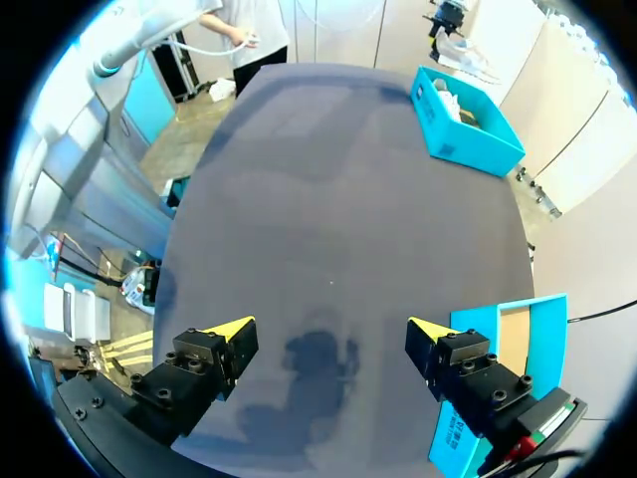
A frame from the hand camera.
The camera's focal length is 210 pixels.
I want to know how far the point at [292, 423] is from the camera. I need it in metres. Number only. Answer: 0.284
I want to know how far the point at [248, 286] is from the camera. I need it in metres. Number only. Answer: 0.371
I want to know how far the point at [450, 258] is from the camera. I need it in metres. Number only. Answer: 0.404
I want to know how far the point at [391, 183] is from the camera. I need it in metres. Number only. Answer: 0.459
